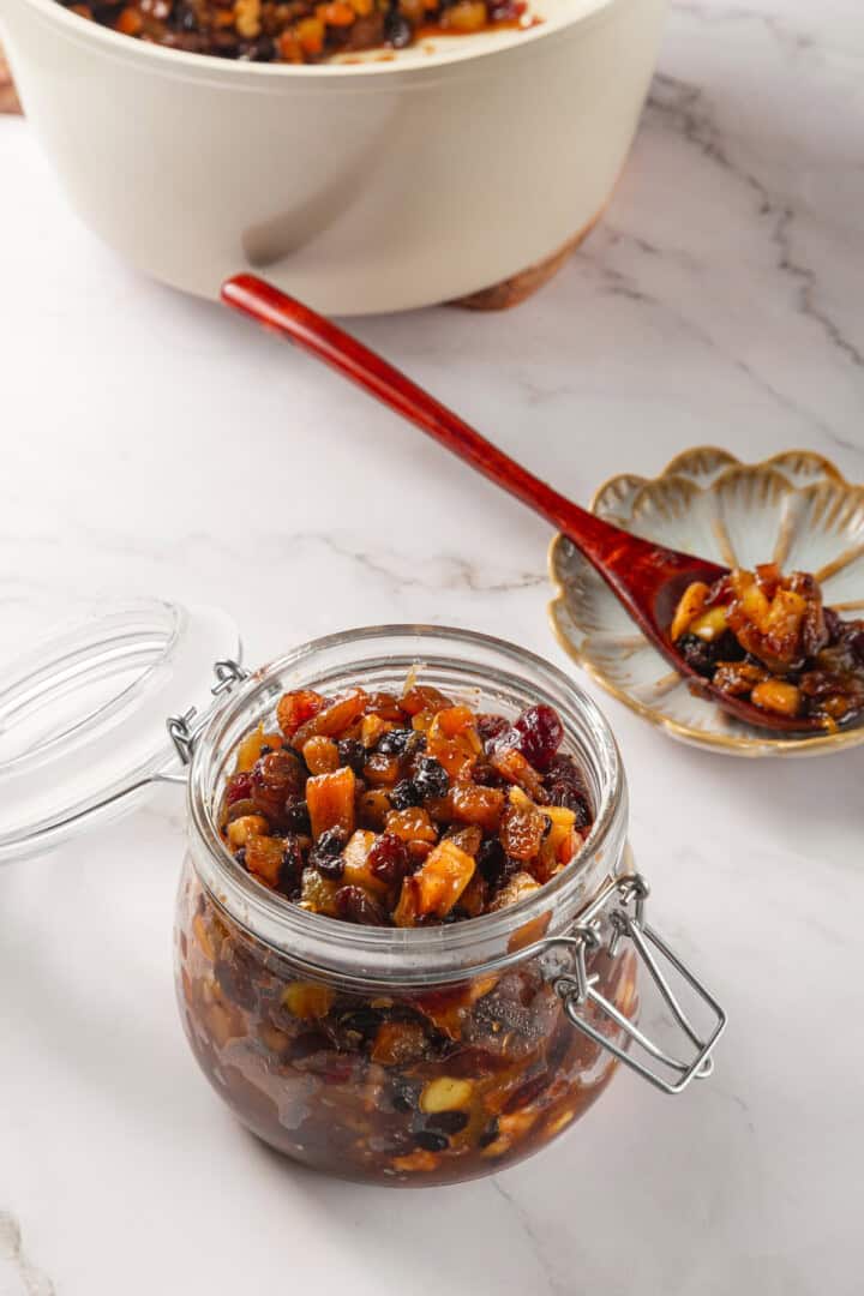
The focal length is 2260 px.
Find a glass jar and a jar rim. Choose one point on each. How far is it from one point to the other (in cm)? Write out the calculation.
Glass jar: pixel (413, 995), depth: about 44.8 cm
Jar rim: pixel (409, 942), depth: about 43.8 cm
Offset in the image plane: about 1.2 cm
Depth offset = 44.8 - 43.8 = 1.0 cm
Total distance = sqrt(offset in the image plane^2 + depth offset^2) = sqrt(1.2^2 + 1.0^2) = 1.6 cm
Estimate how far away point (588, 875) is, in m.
0.46
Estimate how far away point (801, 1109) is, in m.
0.51
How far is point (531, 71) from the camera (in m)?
0.62
